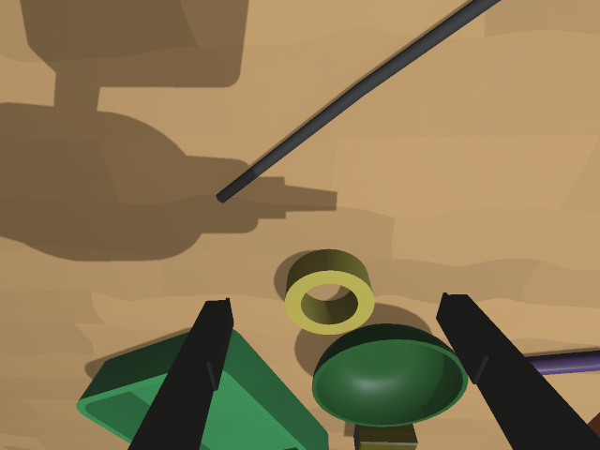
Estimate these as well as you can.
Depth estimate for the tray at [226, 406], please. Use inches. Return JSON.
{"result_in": 9.8}
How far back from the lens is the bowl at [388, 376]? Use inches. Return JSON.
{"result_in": 8.5}
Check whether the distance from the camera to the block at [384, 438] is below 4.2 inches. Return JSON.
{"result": false}
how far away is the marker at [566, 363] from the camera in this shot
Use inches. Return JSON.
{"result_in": 7.6}
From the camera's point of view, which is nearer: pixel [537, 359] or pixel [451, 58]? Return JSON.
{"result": "pixel [451, 58]"}
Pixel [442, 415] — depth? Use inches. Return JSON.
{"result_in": 9.8}
